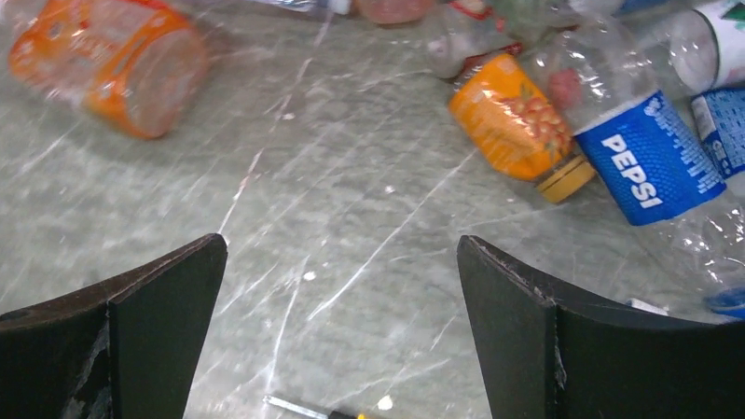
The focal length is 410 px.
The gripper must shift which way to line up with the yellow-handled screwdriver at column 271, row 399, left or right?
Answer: left
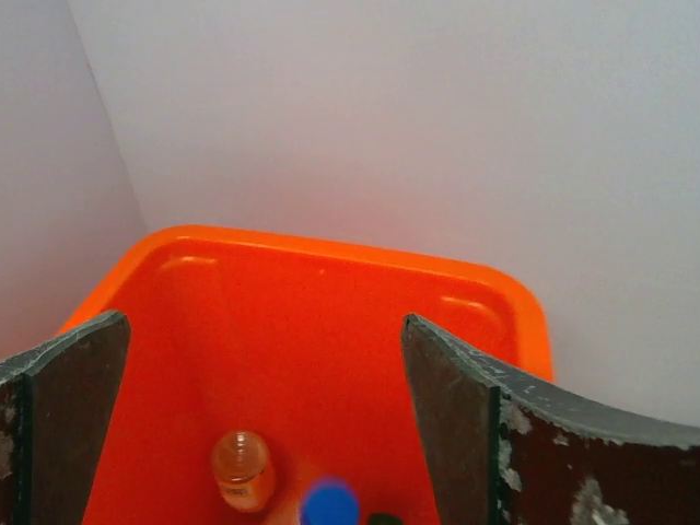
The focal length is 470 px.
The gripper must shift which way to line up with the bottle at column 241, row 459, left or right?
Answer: left
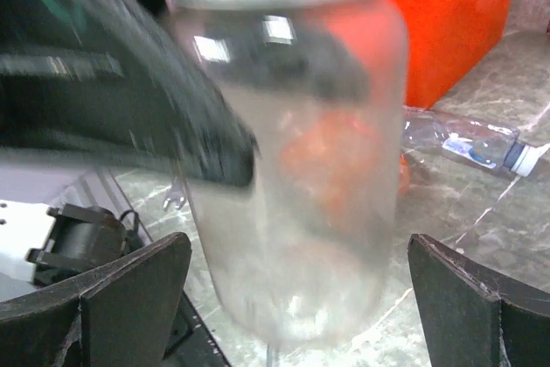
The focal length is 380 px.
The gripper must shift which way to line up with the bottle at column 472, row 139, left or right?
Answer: right
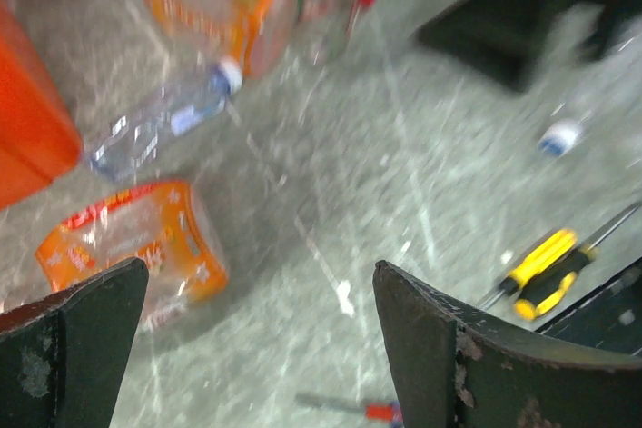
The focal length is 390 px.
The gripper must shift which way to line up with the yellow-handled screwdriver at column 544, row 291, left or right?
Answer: right
